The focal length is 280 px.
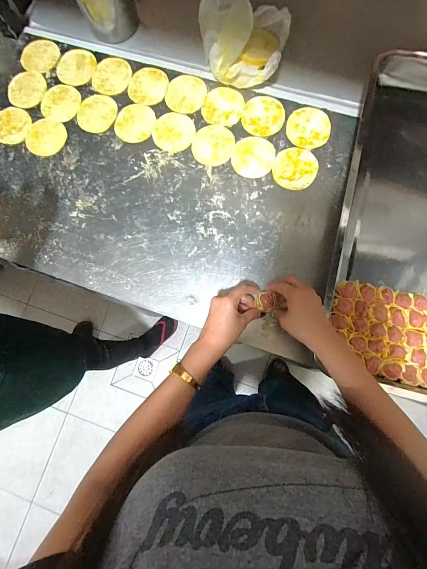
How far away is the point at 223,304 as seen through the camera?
44.1 centimetres

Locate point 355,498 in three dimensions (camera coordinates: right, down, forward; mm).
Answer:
(90, 136, 177)

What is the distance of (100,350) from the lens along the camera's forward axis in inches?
34.69

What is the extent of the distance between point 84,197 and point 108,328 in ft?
2.89

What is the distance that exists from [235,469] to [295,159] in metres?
0.53

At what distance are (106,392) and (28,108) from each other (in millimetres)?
1130

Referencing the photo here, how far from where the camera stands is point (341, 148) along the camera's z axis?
545mm

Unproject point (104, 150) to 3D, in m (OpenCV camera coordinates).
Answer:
(-0.222, -0.272, 0.575)

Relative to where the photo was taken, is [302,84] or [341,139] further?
[302,84]

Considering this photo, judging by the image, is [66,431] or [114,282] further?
[66,431]

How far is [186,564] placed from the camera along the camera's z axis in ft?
0.49

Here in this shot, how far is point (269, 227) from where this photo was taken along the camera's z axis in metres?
0.53

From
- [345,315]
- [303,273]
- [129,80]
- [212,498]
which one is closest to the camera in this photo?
[212,498]

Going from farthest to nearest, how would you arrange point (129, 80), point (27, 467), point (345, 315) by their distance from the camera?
1. point (27, 467)
2. point (129, 80)
3. point (345, 315)

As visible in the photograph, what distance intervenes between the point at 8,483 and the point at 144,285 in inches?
54.15

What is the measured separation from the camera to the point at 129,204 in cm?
55.1

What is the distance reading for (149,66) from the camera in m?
0.60

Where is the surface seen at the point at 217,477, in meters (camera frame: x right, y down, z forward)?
(0.003, 0.130, 0.189)

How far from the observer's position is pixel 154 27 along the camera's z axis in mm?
641

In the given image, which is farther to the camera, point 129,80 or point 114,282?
point 129,80

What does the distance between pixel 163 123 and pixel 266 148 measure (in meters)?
0.21

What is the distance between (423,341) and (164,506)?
45.6cm

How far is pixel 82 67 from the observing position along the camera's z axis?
1.989 ft
